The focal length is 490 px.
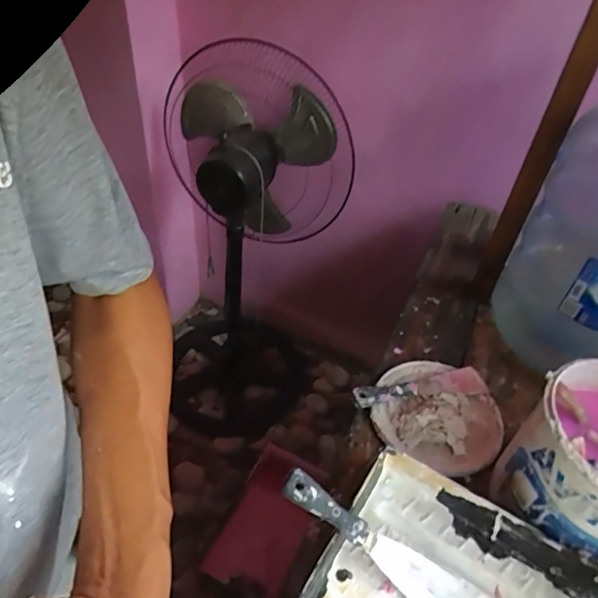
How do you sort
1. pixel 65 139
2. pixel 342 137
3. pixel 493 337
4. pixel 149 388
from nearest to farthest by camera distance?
pixel 65 139, pixel 149 388, pixel 493 337, pixel 342 137

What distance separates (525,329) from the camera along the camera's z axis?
2.805 feet

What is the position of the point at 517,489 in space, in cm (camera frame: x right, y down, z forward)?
(24.5, 21.4, 55.2)

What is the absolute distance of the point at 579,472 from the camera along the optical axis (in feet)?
1.525

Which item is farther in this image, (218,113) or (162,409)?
(218,113)

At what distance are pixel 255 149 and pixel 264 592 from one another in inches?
40.95

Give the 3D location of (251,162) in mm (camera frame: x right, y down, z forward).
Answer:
(-102, -292, 1053)

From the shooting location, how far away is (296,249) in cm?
152.1

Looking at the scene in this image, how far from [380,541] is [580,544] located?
206 mm

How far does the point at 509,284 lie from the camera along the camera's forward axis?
859 mm

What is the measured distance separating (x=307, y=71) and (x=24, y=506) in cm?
98.1

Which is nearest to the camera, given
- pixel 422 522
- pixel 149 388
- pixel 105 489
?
pixel 105 489

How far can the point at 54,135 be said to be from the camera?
25.9 cm

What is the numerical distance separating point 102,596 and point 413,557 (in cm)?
35.5

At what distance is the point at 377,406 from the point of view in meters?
0.694

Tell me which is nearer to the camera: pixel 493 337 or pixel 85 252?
pixel 85 252

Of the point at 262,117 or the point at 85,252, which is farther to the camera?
the point at 262,117

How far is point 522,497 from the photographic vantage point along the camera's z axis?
0.547 m

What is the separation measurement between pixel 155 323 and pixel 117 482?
11.3cm

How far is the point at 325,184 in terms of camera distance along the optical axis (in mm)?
1186

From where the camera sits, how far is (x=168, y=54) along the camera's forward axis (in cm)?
125.8

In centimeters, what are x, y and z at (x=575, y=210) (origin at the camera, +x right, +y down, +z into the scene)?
(43.9, -14.1, 77.9)

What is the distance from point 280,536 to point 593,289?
960mm
